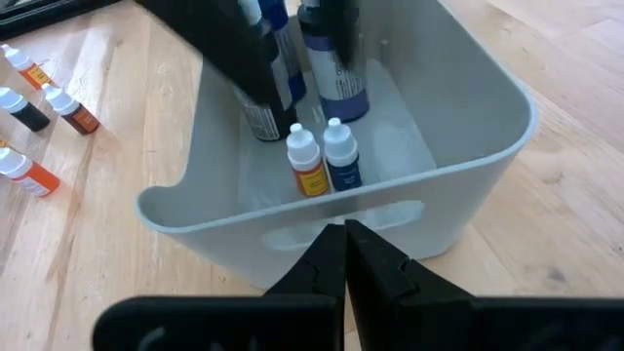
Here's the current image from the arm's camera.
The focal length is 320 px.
Q1. Which is nearer in depth, the surface at [100, 19] or the surface at [135, 148]?
A1. surface at [135, 148]

Q2. Checking: how far is the surface at [602, 180] from my camera right now (cm)? Number only.
A2. 16.6

Q3. How far do you reckon the surface at [109, 267] is from the surface at [135, 148] (cm)? Number only.
A3. 10.5

Q4. I want to know how far the surface at [109, 267] is from the camera. [cm] Number only.
A4. 19.4

Q5. Out of the surface at [547, 16] and the surface at [523, 191], which one is the farther away?
A5. surface at [547, 16]

Q6. Is the surface at [578, 179] less than 30 cm away from where the picture was taken? (yes/no)
A6. Yes.

